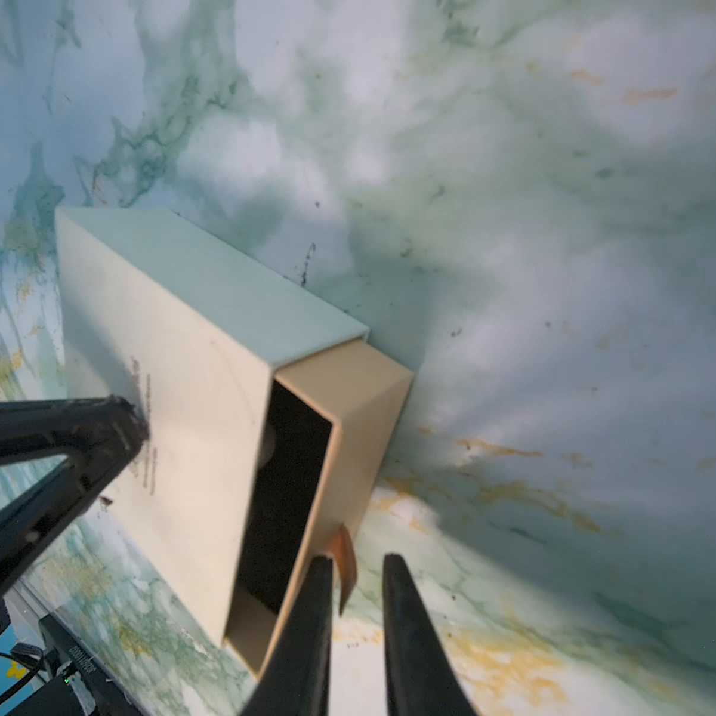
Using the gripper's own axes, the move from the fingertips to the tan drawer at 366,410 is 4mm right, 39mm up and 8mm forward.
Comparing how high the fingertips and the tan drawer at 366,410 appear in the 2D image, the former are lower.
